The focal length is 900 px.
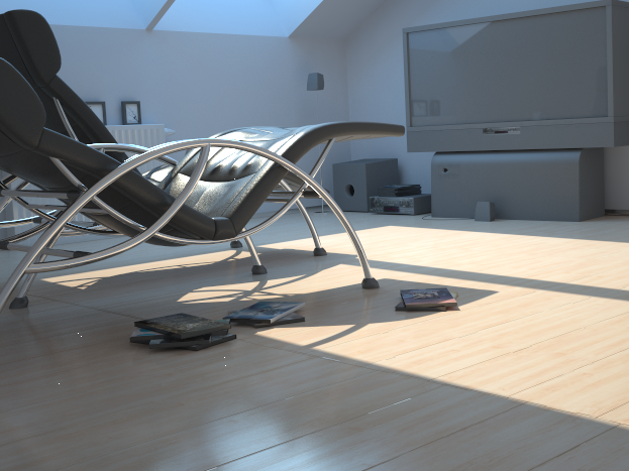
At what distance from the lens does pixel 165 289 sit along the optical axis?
4071 mm

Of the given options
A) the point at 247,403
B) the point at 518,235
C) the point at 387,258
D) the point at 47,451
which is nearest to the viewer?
the point at 47,451

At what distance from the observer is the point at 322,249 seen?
4937mm

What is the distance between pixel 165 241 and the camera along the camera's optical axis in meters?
3.46

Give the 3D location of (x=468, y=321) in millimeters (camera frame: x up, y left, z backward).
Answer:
(-296, -533, -3073)

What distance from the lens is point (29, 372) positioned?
270cm

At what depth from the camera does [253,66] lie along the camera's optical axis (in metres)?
7.36

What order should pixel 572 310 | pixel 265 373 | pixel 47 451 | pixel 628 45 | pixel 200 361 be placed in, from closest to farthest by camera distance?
pixel 47 451 → pixel 265 373 → pixel 200 361 → pixel 572 310 → pixel 628 45

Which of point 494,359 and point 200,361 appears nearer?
point 494,359

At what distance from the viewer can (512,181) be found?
6265 millimetres

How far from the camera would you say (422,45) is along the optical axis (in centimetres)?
671

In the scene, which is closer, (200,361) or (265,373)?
(265,373)

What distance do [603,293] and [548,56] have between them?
3.00 metres

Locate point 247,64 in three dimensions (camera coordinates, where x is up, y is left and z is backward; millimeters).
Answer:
(1403, 543, -7320)

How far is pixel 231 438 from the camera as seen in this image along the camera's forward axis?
2.01 metres

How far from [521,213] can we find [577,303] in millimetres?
3019

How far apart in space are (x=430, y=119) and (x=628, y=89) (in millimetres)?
1487

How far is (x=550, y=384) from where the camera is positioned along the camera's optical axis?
227 centimetres

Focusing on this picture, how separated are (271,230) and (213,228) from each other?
3.10 metres

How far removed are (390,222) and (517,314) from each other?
11.3 ft

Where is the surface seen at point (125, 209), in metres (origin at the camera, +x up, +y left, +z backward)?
(0.10, 0.68, -3.26)

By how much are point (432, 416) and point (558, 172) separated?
4.25m

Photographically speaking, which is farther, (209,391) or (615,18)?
(615,18)
